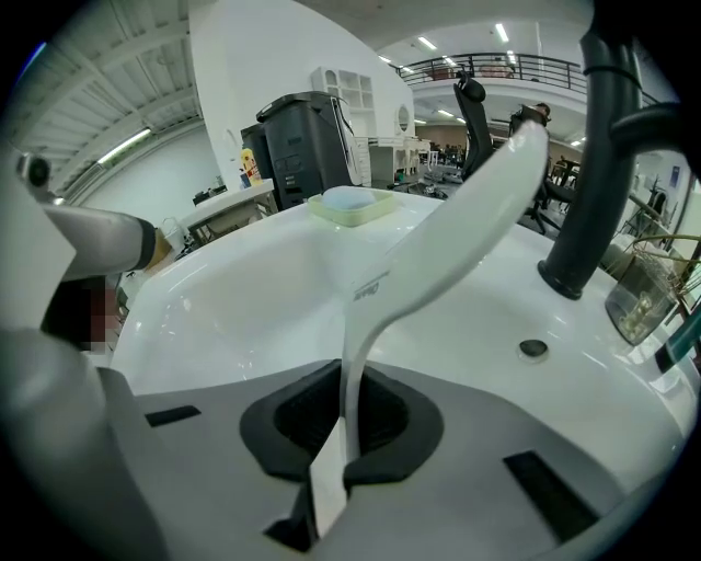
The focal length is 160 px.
Query: Could you check if the surface at (351, 146) is closer to the camera than 70 cm?
Result: Nope
Query: Compare the depth of the surface at (317, 373) and the surface at (328, 129); which is closer to the camera?
Result: surface at (317, 373)
Query: Compare the depth of the surface at (390, 379) and the surface at (216, 224). Which is farther?
Result: surface at (216, 224)
Query: Next: depth of the surface at (383, 173) minus depth of the surface at (225, 310). Measure in cm. Leave out the unit.
Result: 252.6
